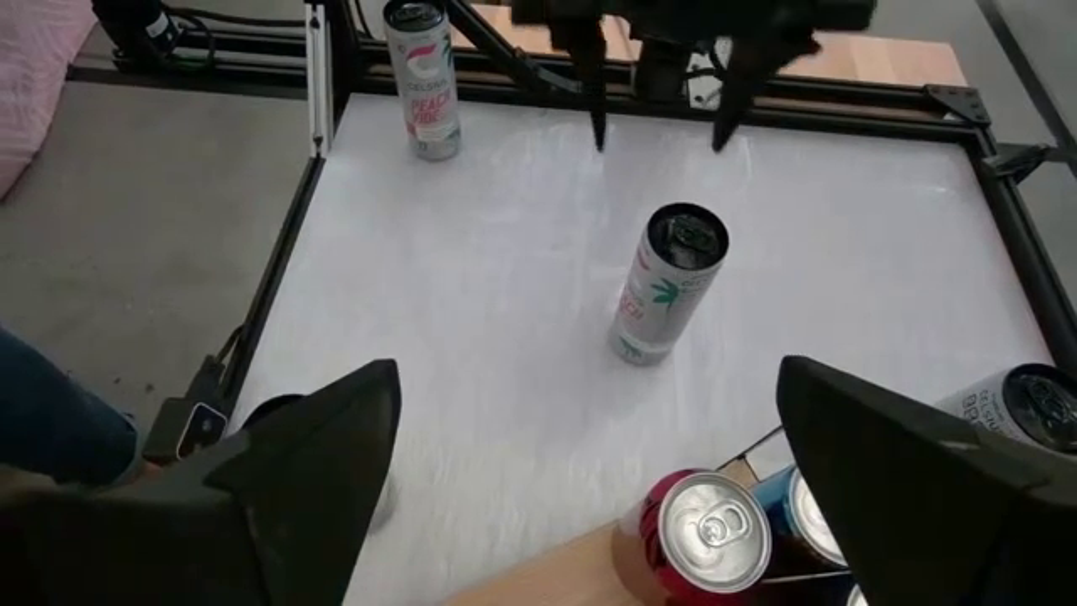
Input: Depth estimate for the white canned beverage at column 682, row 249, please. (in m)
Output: 0.356m
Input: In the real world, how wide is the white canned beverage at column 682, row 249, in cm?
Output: 5.2cm
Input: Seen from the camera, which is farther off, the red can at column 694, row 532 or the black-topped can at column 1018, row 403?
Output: The black-topped can
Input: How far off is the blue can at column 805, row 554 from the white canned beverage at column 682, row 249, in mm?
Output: 184mm
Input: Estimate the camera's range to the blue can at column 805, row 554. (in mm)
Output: 256mm
